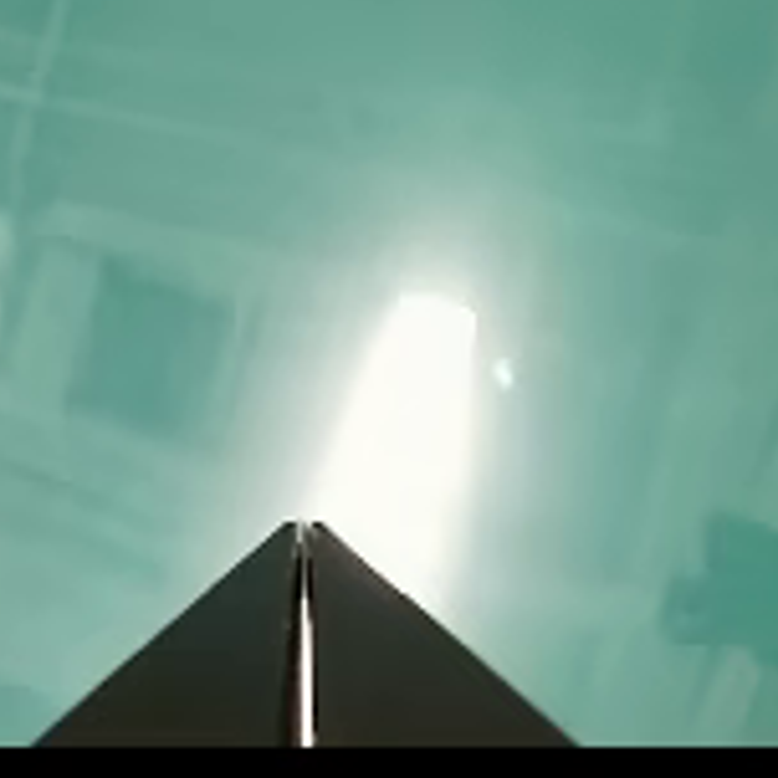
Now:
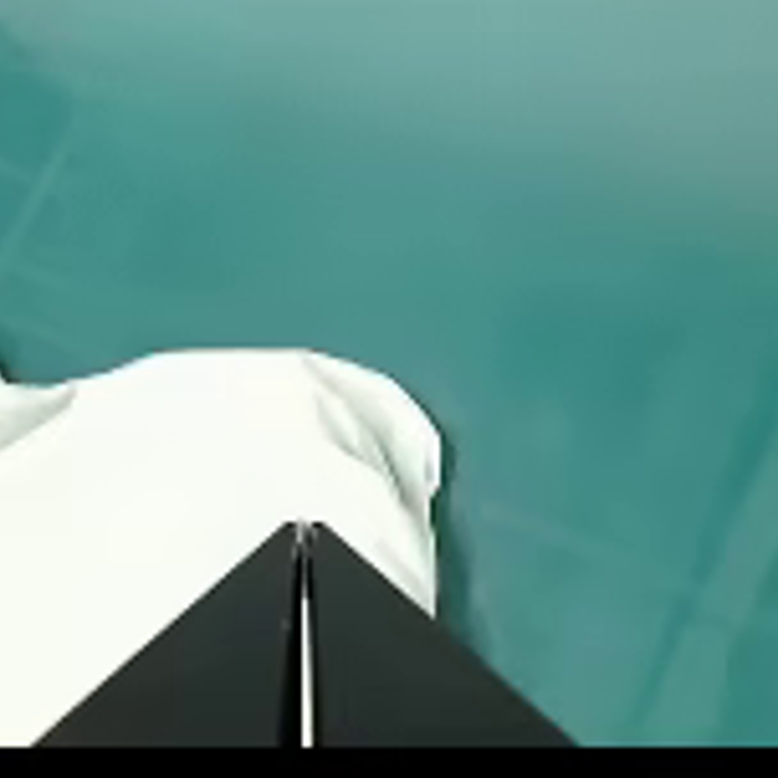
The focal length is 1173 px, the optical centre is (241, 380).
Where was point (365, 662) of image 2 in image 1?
on the gripper
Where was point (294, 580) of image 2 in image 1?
on the gripper
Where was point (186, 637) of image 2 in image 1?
on the gripper
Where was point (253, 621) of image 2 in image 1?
on the gripper
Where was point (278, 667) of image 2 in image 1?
on the gripper
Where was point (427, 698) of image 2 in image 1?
on the gripper
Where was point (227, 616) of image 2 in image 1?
on the gripper
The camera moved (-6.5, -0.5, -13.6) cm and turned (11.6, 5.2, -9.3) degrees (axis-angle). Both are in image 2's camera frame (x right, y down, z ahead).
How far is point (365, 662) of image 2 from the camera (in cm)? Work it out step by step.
Same point in image 1: it moves with the camera, so can't triangulate
Estimated depth ≈ 12.0 cm
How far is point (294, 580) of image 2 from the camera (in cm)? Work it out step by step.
Same point in image 1: it moves with the camera, so can't triangulate
Estimated depth ≈ 14.7 cm
